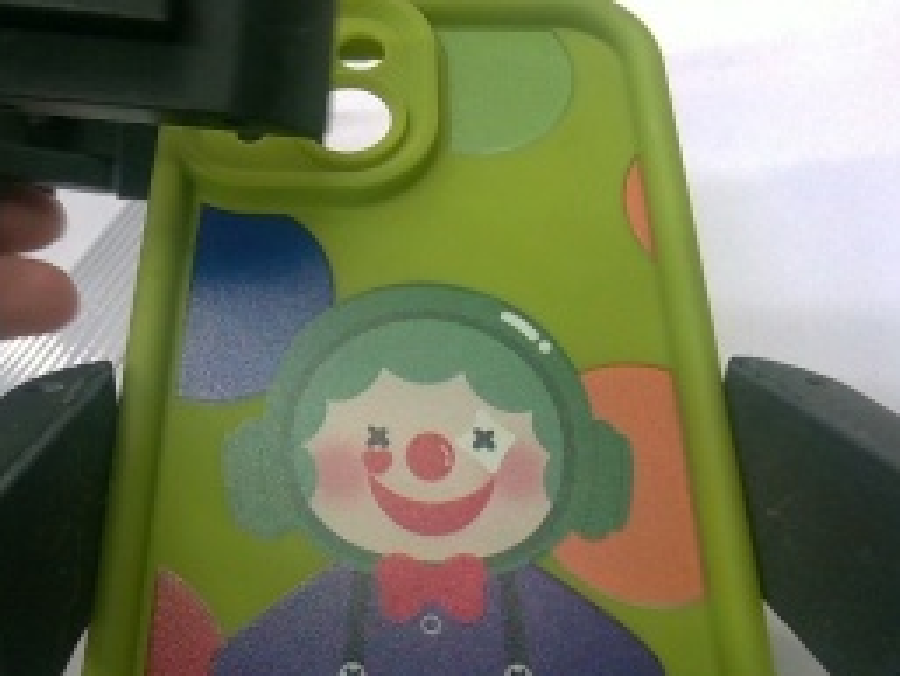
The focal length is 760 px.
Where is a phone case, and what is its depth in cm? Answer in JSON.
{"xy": [428, 642], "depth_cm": 7.5}
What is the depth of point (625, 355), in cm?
8.7
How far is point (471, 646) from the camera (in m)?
0.075
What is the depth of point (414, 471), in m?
0.082
